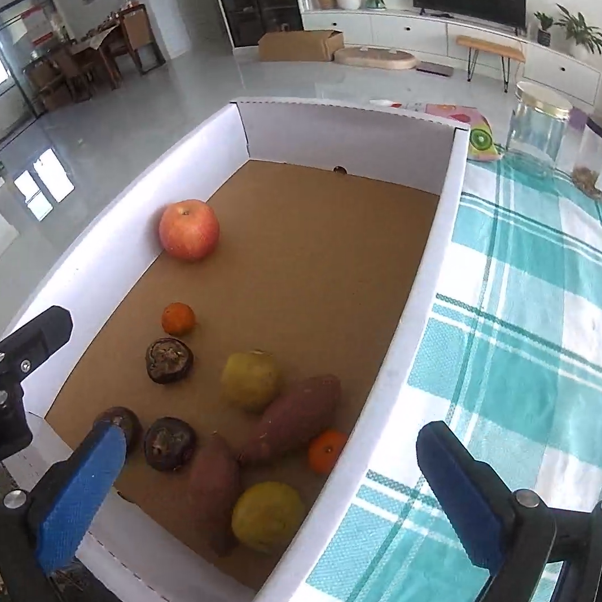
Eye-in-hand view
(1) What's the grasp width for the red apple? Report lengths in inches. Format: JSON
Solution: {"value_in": 2.5}
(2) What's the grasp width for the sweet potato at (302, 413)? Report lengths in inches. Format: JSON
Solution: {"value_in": 1.5}
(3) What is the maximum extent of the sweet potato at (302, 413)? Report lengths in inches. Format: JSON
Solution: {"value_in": 3.6}
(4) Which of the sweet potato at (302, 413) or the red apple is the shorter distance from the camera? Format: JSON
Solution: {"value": "sweet potato"}
